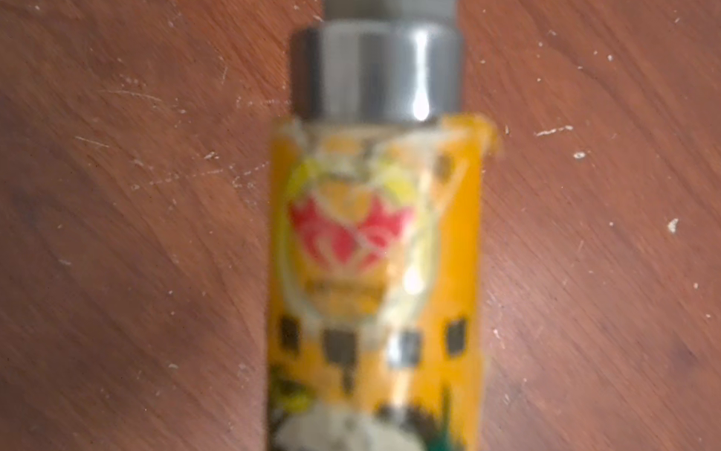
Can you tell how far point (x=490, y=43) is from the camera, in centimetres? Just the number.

20.6

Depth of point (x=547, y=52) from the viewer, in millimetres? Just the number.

213

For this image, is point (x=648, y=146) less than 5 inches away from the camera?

no

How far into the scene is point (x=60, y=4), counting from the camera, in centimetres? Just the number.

16.6

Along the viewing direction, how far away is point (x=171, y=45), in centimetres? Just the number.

17.4

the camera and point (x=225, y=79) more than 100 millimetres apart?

yes

